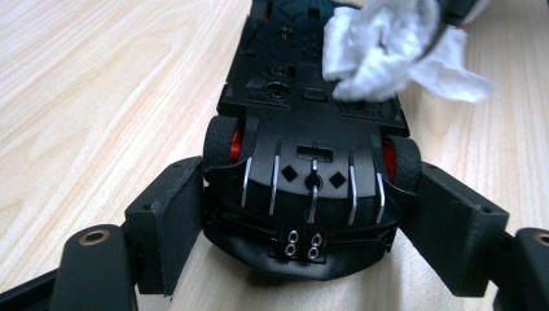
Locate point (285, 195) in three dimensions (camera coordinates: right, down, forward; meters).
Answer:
(0.003, 0.010, 0.071)

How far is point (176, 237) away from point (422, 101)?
14.0 cm

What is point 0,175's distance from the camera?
129 mm

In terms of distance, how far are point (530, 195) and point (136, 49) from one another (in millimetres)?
221

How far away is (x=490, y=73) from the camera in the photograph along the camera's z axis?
160mm

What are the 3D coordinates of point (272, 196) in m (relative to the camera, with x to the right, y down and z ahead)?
(-0.001, 0.010, 0.071)

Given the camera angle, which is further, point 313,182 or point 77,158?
point 77,158

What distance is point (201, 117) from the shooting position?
5.72 inches

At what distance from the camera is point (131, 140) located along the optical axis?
0.454 feet

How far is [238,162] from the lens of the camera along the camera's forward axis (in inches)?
2.93

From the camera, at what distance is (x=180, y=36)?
183mm

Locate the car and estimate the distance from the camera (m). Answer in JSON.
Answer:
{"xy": [311, 161], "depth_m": 0.075}

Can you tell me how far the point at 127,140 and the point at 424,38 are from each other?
5.23 inches

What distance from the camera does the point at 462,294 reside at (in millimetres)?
66

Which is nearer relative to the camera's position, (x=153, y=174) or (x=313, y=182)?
(x=313, y=182)

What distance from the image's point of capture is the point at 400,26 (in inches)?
3.43

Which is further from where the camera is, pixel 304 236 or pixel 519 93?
pixel 519 93

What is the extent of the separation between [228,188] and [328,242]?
3.1 centimetres
